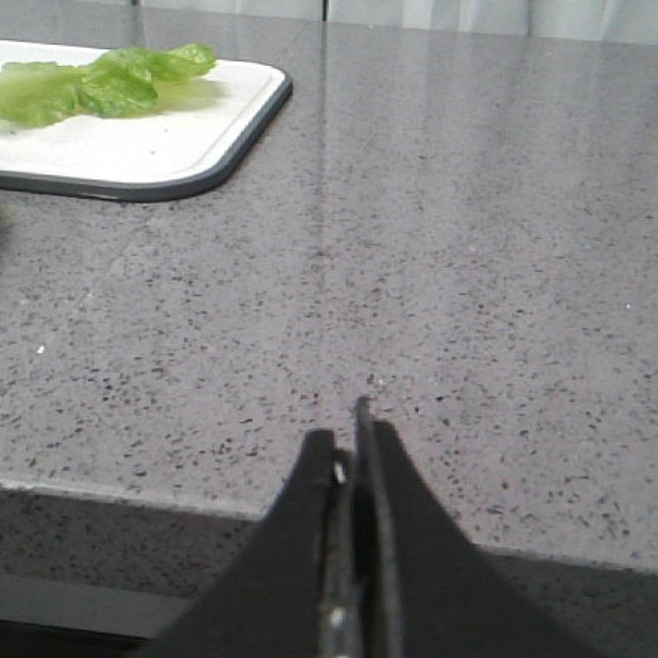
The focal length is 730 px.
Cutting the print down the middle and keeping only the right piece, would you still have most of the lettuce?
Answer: No
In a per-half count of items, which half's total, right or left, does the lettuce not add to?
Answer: Right
